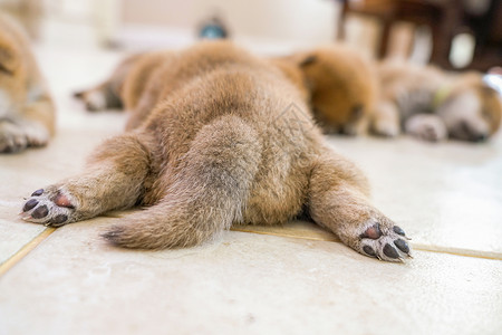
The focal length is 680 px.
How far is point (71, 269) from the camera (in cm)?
38.3
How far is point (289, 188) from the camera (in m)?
0.465
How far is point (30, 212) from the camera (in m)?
0.429
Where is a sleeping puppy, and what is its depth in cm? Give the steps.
Position in the image: (216, 159)
Opposite edges: (36, 192), (360, 172)
Size in pixels = √((360 − 36)² + (192 − 172)²) = 325 px
Real size ≈ 22.0 cm
Distance from the camera = focal length × real size / size in pixels = 680 × 22.0 / 325 = 46.0 cm
